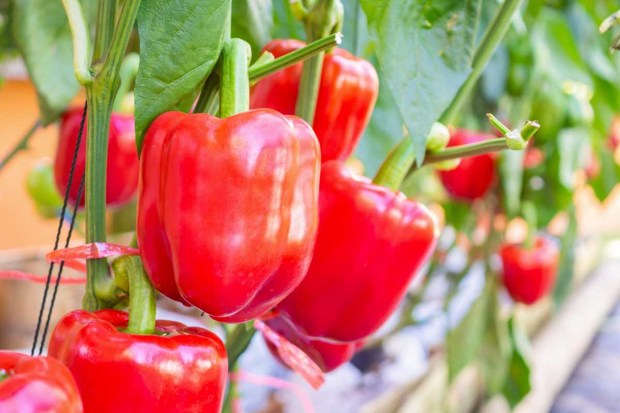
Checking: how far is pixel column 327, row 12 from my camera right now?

Roughly 50.5 cm.

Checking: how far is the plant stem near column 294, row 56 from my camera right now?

Roughly 43.7 cm.

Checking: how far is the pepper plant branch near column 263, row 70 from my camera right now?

Roughly 44.9 cm.

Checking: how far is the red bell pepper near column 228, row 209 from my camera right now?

Roughly 42.0 cm.

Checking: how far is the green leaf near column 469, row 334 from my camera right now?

Roughly 119.9 cm.

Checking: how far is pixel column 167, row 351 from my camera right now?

Roughly 42.0 cm.

